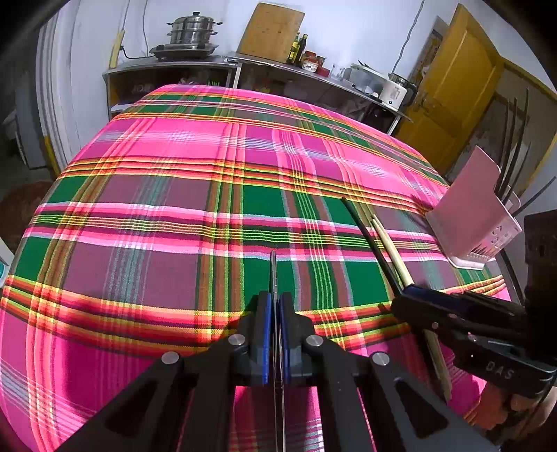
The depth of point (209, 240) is 14.2 cm.
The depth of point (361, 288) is 15.3 cm.
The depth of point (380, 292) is 15.5 cm.
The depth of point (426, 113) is 105.1 cm.
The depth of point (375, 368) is 6.0 cm.
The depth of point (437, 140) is 125.2 cm.
